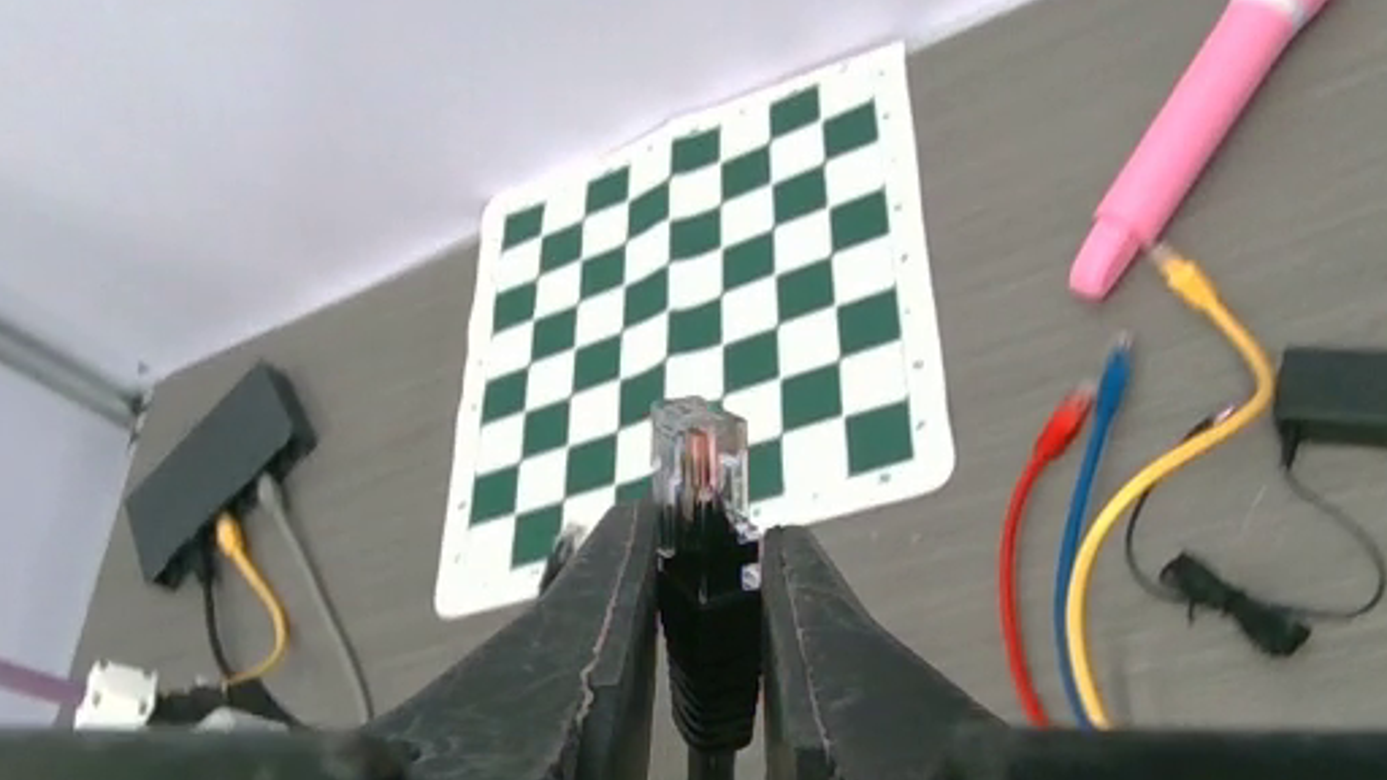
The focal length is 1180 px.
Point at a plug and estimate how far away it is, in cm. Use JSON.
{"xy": [1347, 396], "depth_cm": 47.0}
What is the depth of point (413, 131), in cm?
81.6
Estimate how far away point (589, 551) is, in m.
0.130
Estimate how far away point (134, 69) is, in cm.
76.2
